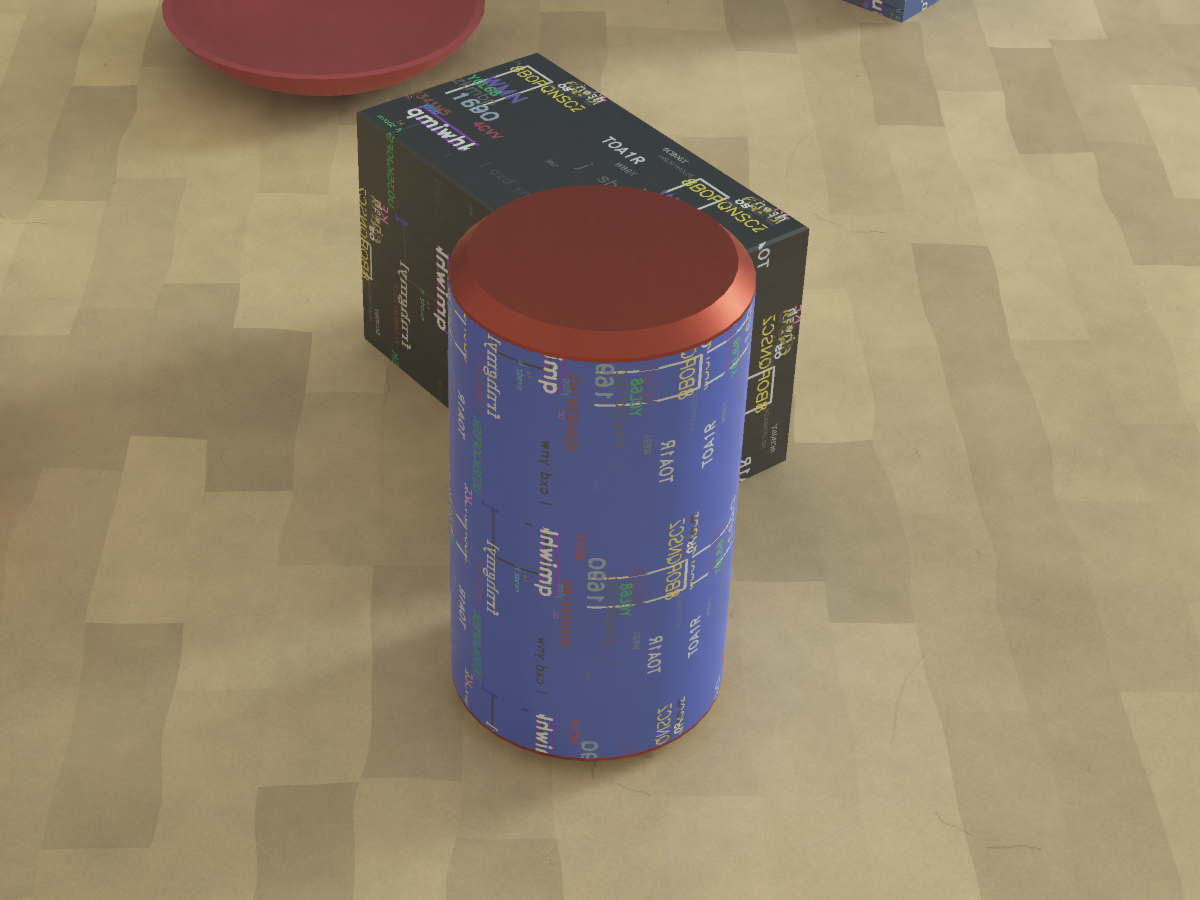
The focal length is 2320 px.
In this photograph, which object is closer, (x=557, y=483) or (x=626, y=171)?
(x=557, y=483)

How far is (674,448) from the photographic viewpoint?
48.9 cm

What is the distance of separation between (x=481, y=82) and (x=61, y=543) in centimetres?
17.3

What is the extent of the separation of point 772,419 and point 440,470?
9.1cm

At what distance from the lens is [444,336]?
2.097ft

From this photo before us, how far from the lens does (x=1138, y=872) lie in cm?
52.2

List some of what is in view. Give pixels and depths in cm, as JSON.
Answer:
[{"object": "can", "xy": [594, 466], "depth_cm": 48.6}]

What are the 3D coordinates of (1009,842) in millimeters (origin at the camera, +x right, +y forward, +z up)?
(93, 528, -89)

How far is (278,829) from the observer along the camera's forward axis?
1.718ft

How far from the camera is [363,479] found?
62.7 centimetres

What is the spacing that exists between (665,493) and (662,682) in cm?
5.6

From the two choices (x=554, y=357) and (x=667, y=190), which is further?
(x=667, y=190)

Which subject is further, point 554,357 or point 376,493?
point 376,493

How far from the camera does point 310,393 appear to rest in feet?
2.158

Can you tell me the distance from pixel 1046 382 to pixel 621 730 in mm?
206

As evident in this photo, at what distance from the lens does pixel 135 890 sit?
0.508 meters

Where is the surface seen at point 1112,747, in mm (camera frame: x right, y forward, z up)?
(122, 554, -71)

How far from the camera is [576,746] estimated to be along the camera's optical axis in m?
0.536
